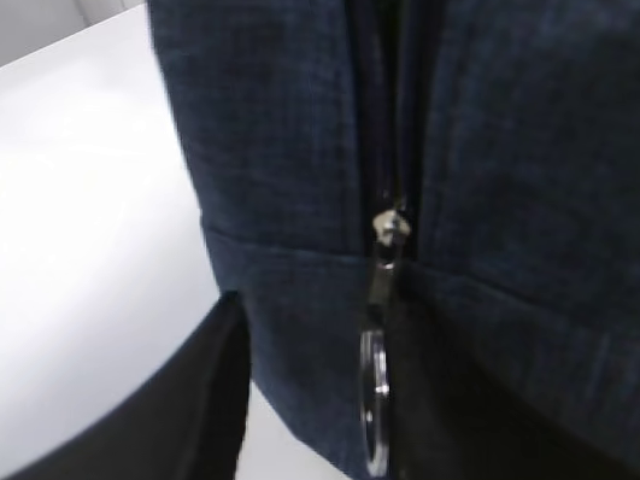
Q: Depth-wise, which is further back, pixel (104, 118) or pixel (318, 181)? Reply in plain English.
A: Comparing pixel (318, 181) and pixel (104, 118), the more distant object is pixel (104, 118).
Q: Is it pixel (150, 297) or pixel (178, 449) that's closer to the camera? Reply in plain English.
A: Weighing pixel (150, 297) against pixel (178, 449) for camera distance, the nearer is pixel (178, 449).
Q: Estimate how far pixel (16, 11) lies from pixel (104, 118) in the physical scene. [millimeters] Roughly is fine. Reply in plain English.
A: Measured point to point, pixel (104, 118) and pixel (16, 11) are 449mm apart.
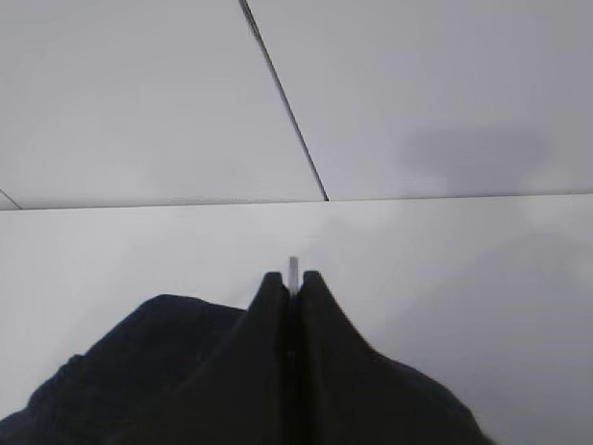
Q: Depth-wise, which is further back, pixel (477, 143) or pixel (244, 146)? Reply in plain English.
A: Comparing pixel (244, 146) and pixel (477, 143), the more distant object is pixel (244, 146).
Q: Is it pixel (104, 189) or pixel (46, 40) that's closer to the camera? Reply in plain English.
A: Weighing pixel (104, 189) against pixel (46, 40) for camera distance, the nearer is pixel (46, 40).
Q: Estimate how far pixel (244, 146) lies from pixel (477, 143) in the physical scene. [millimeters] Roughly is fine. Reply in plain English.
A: Measured point to point, pixel (477, 143) and pixel (244, 146) are 197mm apart.
